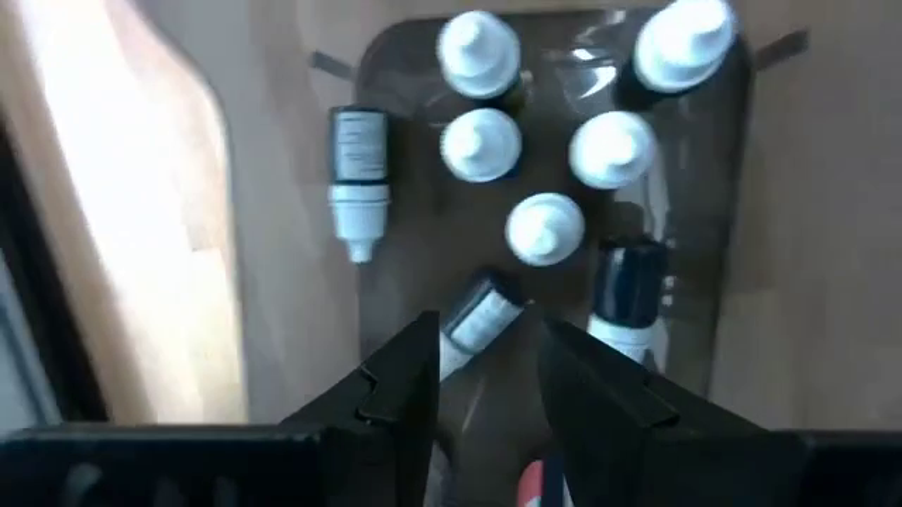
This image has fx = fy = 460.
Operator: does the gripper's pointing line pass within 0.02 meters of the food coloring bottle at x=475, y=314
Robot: Yes.
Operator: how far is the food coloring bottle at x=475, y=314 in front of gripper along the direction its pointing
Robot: 2.9 centimeters.
